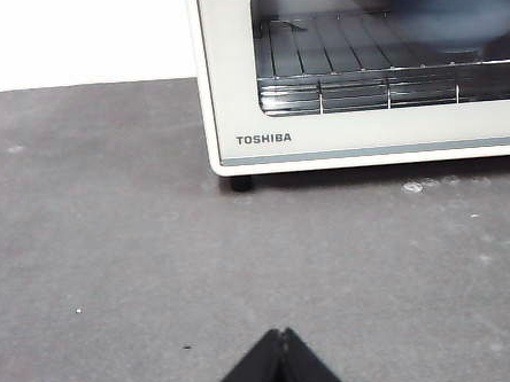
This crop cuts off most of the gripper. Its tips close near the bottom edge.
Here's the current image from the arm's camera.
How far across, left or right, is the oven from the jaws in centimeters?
11.2 cm to the right
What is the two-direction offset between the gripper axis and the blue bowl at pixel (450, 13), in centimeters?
11.4 cm to the right / 9.1 cm up
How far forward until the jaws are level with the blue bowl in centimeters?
Approximately 27.8 cm
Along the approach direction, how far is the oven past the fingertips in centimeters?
Approximately 29.0 cm
